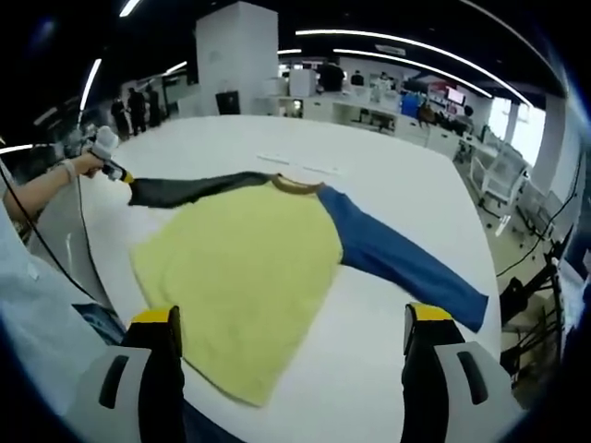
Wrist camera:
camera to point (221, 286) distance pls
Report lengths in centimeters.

about 26.1 centimeters

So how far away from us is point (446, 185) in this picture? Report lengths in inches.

about 20.1 inches

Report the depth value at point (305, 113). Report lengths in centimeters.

about 221.3 centimeters

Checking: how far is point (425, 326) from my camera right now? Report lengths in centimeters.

about 7.2 centimeters

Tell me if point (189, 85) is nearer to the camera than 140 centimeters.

no

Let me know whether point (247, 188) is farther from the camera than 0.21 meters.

yes

